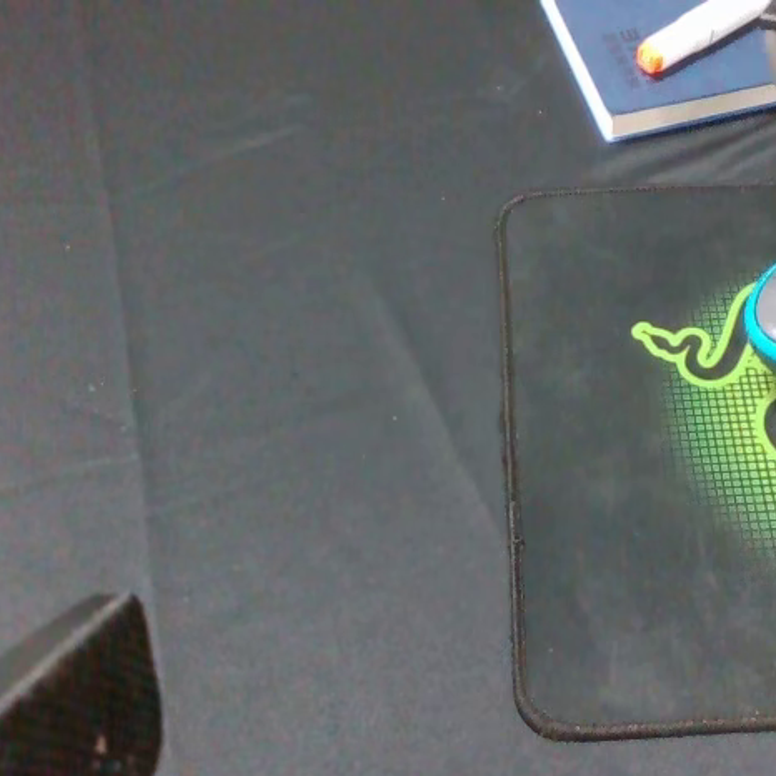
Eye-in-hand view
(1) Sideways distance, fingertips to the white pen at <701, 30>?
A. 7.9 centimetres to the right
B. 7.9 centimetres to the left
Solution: A. 7.9 centimetres to the right
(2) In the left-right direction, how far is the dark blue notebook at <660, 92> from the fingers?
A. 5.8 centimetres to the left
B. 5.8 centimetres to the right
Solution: B. 5.8 centimetres to the right
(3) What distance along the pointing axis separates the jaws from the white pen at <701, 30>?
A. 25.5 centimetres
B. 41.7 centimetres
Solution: B. 41.7 centimetres
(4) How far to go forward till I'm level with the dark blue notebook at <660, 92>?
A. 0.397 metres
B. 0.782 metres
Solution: A. 0.397 metres
